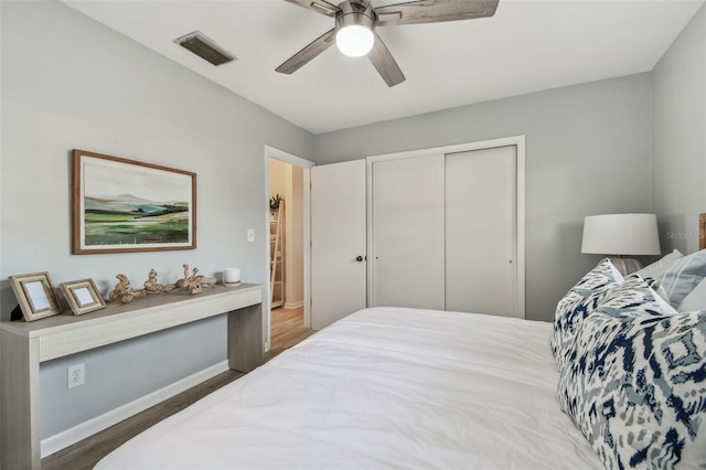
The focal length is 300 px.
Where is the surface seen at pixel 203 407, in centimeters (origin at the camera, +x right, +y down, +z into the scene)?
(-44, 51, 87)

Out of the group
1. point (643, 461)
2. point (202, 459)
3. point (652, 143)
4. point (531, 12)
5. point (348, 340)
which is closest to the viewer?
point (643, 461)

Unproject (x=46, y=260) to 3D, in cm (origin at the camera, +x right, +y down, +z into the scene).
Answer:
(-164, 14, 160)

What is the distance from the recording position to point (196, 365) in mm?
2389

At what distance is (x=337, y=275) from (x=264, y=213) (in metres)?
1.16

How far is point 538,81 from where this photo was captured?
2.55 meters

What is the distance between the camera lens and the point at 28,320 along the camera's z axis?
54.9 inches

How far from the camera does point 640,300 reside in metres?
0.84

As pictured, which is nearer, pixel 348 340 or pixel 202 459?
pixel 202 459

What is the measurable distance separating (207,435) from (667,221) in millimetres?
3020

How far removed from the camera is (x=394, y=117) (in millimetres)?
3348

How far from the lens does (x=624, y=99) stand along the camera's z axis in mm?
2445

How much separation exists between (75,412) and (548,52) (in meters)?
3.82

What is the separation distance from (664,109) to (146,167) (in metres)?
3.70

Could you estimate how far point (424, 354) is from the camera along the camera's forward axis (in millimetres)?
1266

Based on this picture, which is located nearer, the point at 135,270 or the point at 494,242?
the point at 135,270

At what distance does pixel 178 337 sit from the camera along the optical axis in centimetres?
225

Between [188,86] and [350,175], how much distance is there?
180 centimetres

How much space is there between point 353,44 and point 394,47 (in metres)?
0.72

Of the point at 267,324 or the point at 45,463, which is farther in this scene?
the point at 267,324

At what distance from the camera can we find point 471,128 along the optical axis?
3.00 meters

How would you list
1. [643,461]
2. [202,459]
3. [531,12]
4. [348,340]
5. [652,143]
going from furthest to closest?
1. [652,143]
2. [531,12]
3. [348,340]
4. [202,459]
5. [643,461]

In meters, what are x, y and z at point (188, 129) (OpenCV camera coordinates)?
(-1.29, -0.82, 2.32)
